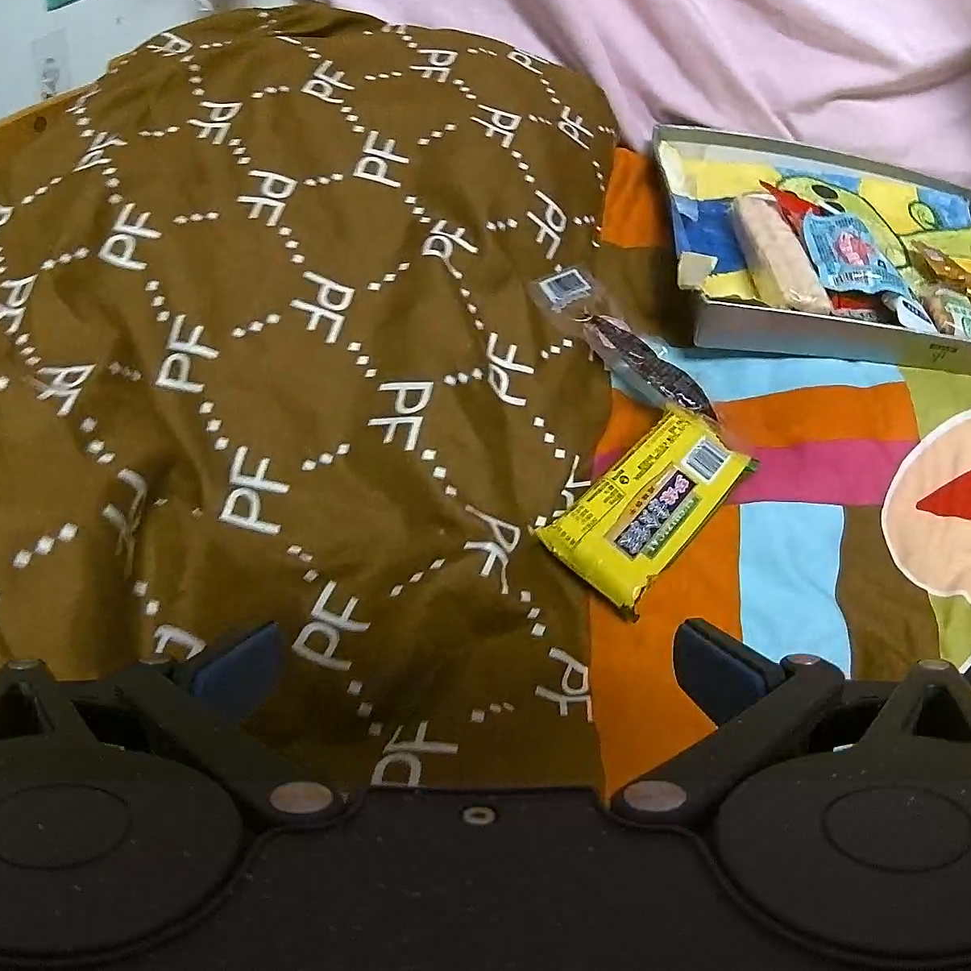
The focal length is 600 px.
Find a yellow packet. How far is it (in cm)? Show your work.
Pixel: (657, 495)
Endpoints: (609, 471), (691, 539)
Size in the image = √((691 - 609)² + (539 - 471)²) = 107 px
Actual size ≈ 4.9 cm
Depth = focal length × actual size / size in the image = 600 × 4.9 / 107 = 27.5 cm
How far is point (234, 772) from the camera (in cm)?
6.3
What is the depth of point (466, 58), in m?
0.326
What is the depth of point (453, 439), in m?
0.247
